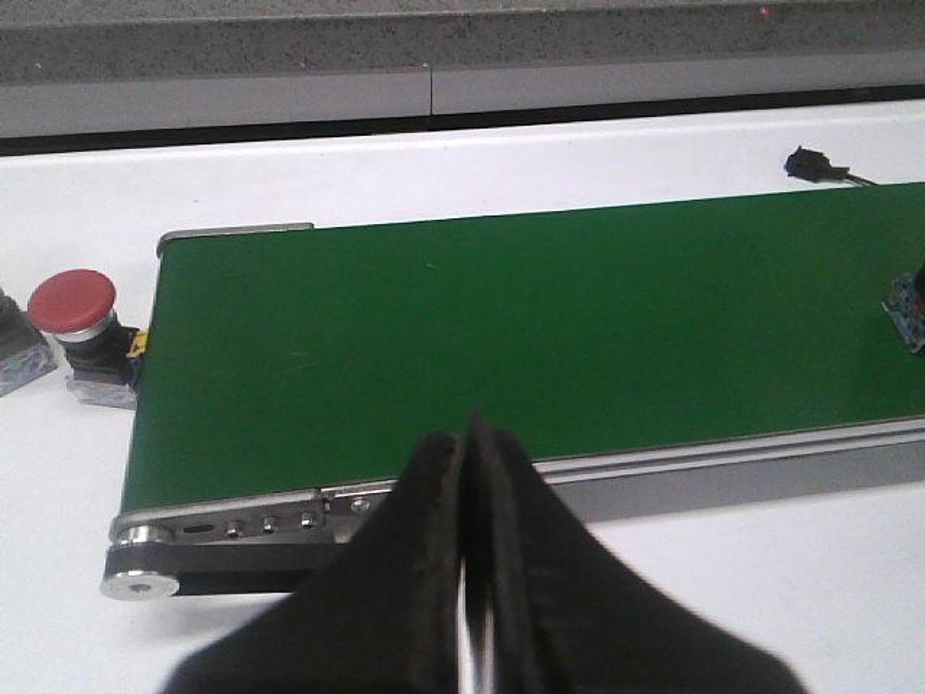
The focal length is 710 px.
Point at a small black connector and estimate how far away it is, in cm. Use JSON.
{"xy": [810, 165], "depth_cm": 51.7}
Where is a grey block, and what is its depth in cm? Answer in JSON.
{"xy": [16, 340], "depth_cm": 36.8}
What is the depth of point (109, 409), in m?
0.381
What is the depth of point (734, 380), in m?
0.326
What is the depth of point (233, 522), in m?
0.282
